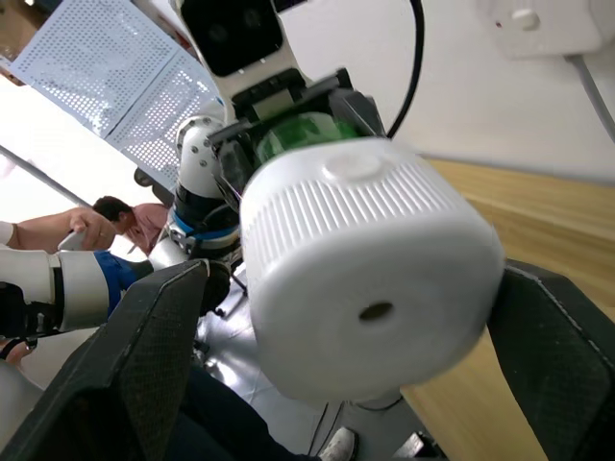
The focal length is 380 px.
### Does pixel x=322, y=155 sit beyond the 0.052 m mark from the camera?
yes

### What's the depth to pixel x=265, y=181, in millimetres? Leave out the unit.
96

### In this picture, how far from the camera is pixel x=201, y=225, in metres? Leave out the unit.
0.324

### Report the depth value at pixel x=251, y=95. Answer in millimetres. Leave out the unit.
187

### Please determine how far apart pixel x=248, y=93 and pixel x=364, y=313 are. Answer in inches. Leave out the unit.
5.6

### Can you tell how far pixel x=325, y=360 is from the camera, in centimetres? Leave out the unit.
9.0

